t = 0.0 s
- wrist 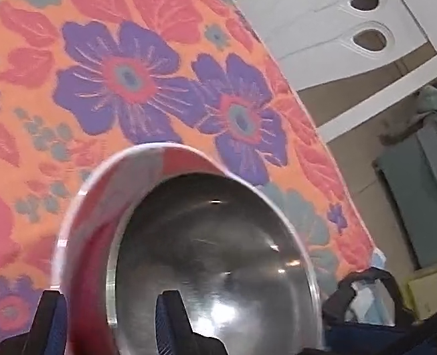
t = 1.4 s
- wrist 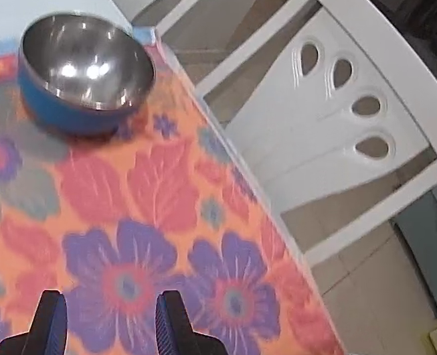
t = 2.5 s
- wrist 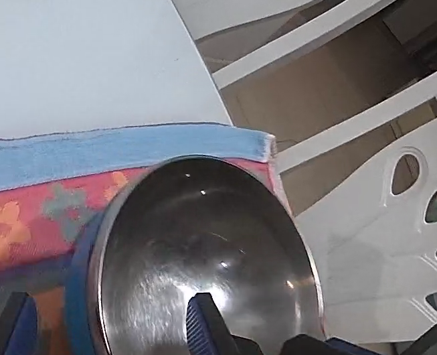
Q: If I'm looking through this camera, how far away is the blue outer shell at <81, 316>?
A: 119 mm
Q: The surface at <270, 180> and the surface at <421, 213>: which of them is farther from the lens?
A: the surface at <421, 213>
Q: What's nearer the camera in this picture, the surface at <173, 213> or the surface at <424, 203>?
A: the surface at <173, 213>
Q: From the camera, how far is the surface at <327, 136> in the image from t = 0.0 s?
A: 613 mm
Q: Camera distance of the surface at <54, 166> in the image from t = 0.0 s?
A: 220 mm
